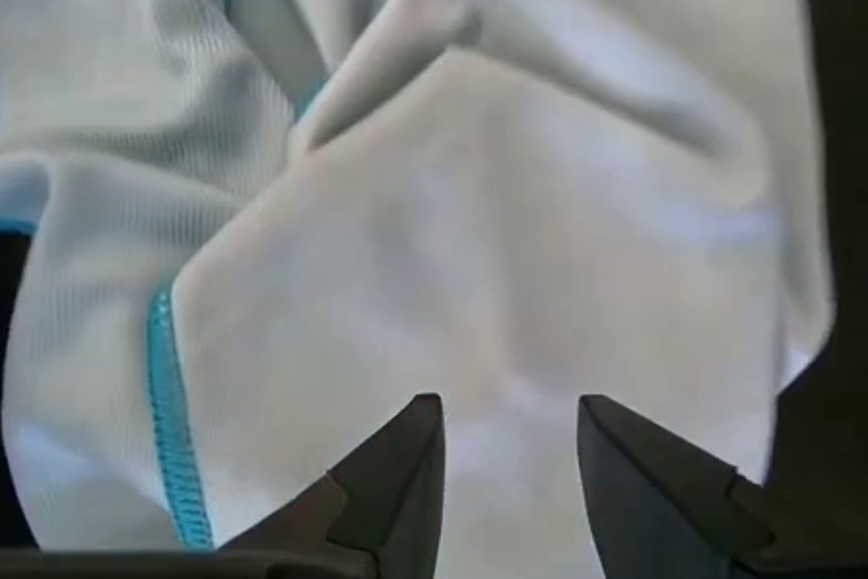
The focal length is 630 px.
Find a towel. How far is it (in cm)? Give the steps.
Position in the image: (383, 177)
Opposite edges: (16, 305), (830, 305)
Size in pixels = 830 - 16 = 814 px
Physical size ≈ 18.7 cm
Distance from the camera = focal length * physical size / size in pixels = 630 * 18.7 / 814 = 14.5 cm
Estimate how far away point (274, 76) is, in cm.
14.7
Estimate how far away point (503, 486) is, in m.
0.147
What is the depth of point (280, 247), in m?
0.132
